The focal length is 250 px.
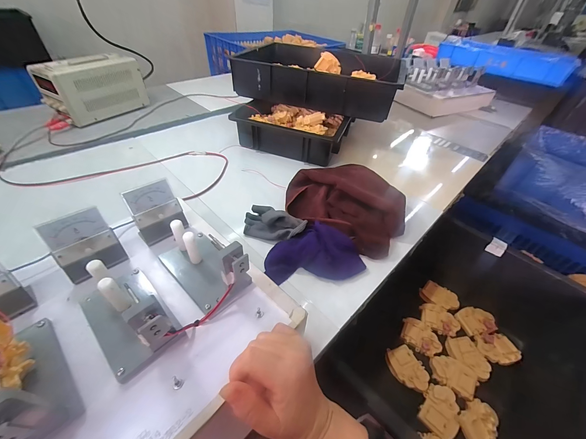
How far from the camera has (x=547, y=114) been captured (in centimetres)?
123.9

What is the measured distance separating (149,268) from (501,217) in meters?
1.45

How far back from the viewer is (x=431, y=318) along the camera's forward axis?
683 millimetres

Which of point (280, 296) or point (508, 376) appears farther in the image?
point (508, 376)

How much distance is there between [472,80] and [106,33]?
1908 mm

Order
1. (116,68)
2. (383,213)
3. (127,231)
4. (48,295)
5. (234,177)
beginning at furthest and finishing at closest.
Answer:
(116,68) > (234,177) > (383,213) > (127,231) > (48,295)

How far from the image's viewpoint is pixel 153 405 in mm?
235

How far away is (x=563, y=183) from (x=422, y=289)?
775 mm

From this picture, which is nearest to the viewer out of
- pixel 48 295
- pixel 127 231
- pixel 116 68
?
pixel 48 295

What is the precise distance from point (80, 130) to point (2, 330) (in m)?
0.71

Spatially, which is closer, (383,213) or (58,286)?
(58,286)

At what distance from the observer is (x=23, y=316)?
0.28m

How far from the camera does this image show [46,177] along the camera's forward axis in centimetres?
57.0

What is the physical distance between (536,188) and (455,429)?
101.9cm

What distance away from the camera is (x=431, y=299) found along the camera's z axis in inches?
28.24

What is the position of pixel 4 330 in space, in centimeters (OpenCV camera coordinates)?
(-26.5, 10.2, 22.8)

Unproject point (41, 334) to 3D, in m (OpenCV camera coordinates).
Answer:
(-0.268, 0.123, 0.265)

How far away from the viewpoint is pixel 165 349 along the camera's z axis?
259 mm

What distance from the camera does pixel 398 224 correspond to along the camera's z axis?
0.48 meters

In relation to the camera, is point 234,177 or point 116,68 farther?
point 116,68

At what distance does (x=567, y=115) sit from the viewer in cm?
120.2

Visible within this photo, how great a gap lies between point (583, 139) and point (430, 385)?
1417mm

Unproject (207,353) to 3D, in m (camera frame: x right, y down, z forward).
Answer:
(-0.092, 0.145, 0.268)
